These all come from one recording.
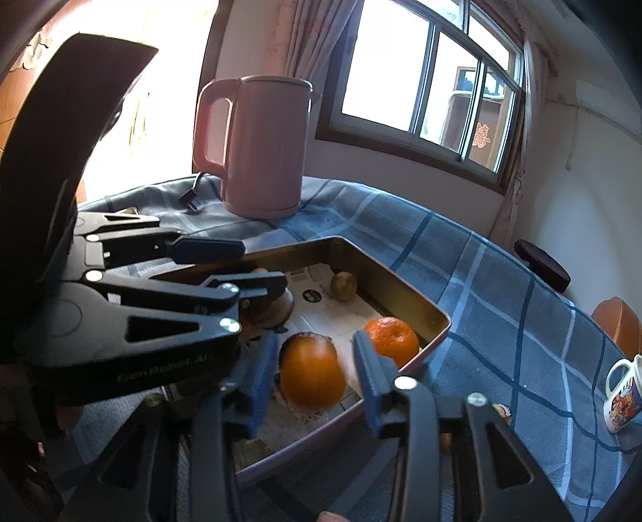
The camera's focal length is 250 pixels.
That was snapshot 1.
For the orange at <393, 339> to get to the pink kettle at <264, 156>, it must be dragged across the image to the left.
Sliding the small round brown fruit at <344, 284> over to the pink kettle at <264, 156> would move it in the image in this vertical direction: up.
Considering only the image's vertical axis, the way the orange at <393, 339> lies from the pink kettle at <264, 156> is down.
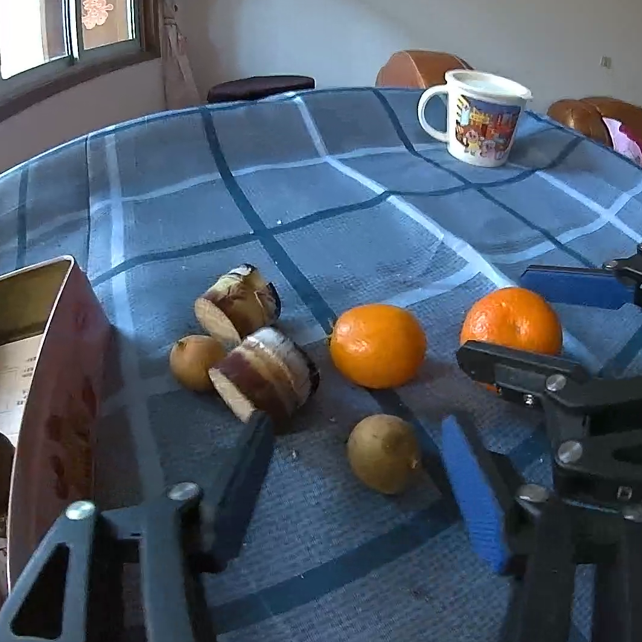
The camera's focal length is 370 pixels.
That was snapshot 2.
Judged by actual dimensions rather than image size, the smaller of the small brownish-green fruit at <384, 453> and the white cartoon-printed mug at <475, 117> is the small brownish-green fruit.
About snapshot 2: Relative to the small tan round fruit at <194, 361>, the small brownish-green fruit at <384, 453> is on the right in the image.
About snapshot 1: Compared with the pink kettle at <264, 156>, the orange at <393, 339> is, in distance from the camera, closer.
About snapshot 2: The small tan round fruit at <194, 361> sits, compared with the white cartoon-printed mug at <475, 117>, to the left in the photo.
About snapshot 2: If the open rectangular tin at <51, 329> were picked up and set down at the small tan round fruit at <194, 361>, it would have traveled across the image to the right.
